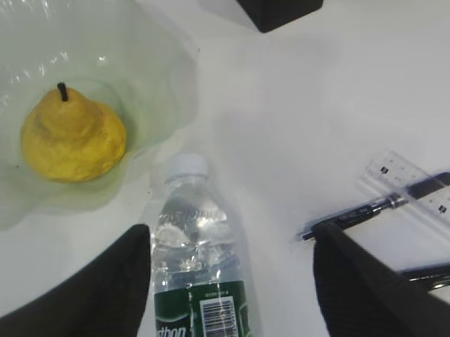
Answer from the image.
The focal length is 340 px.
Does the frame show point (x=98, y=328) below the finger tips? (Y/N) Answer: Y
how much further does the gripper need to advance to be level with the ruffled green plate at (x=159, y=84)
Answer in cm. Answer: about 19.8 cm
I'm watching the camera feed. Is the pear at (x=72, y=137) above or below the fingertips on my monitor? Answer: above
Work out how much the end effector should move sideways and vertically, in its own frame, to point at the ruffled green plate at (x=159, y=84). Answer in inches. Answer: left: 2.4 in / up: 1.0 in
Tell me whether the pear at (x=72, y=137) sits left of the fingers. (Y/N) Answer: Y
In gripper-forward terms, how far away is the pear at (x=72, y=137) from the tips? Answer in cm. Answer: about 12.2 cm
